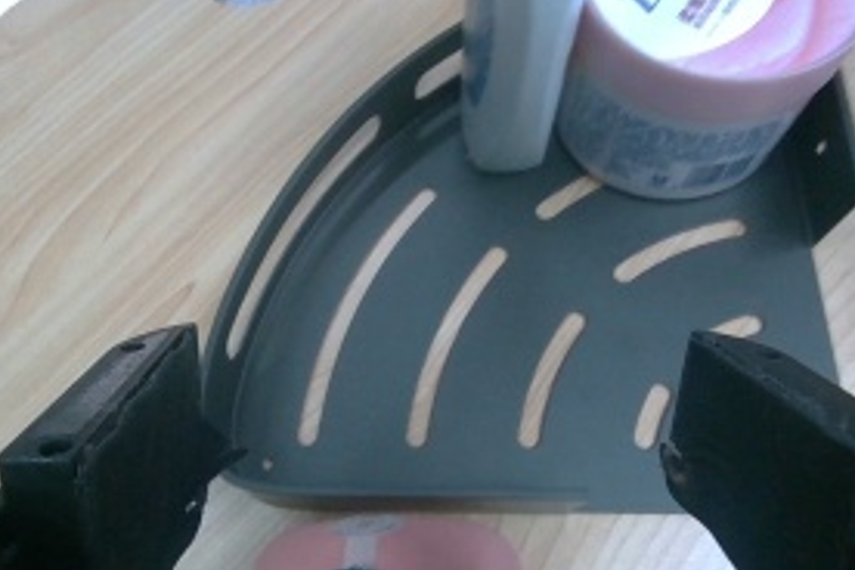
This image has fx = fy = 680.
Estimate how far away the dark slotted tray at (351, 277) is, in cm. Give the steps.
True size ≈ 21.3 cm
Edge pixels: (248, 250), (825, 329)
Size in the image = √((825 − 248)² + (329 − 250)²) = 582 px
Distance = focal length × true size / size in the image = 680 × 21.3 / 582 = 24.9 cm
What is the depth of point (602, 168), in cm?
26.6
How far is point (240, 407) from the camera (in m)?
0.252
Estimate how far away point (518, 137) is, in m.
0.253
